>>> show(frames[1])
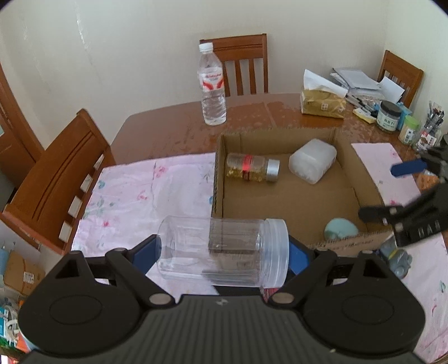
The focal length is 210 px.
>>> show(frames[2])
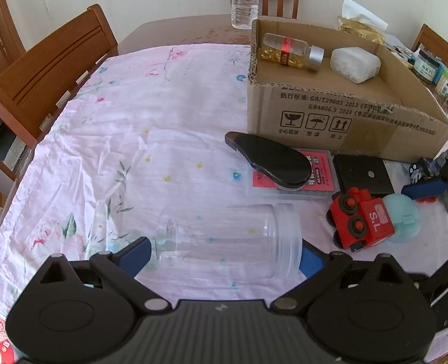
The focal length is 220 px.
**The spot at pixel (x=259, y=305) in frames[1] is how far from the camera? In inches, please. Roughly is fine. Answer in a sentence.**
The depth of the spot at pixel (x=259, y=305) in frames[1] is 2 in.

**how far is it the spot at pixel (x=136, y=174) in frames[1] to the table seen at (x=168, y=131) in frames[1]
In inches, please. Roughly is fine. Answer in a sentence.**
Between the spot at pixel (x=136, y=174) in frames[1] and the table seen at (x=168, y=131) in frames[1], the distance is 7 in.

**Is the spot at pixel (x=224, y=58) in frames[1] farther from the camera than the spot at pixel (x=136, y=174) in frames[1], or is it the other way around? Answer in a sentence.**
Depth comparison of the spot at pixel (x=224, y=58) in frames[1] and the spot at pixel (x=136, y=174) in frames[1]: the farther is the spot at pixel (x=224, y=58) in frames[1].

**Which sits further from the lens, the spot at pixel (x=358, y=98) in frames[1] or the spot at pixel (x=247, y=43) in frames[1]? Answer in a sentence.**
Of the spot at pixel (x=247, y=43) in frames[1] and the spot at pixel (x=358, y=98) in frames[1], the one sitting further away is the spot at pixel (x=247, y=43) in frames[1].

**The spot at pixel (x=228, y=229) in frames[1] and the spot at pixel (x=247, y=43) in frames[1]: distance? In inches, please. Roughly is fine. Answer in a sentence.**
The spot at pixel (x=228, y=229) in frames[1] and the spot at pixel (x=247, y=43) in frames[1] are 48 in apart.

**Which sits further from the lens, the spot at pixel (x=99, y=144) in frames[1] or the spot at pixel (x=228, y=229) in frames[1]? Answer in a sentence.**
Out of the spot at pixel (x=228, y=229) in frames[1] and the spot at pixel (x=99, y=144) in frames[1], the one further from the camera is the spot at pixel (x=99, y=144) in frames[1].

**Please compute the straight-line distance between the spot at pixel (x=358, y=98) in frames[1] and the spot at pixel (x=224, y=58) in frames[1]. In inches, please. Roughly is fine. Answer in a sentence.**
The actual distance between the spot at pixel (x=358, y=98) in frames[1] and the spot at pixel (x=224, y=58) in frames[1] is close to 31 in.

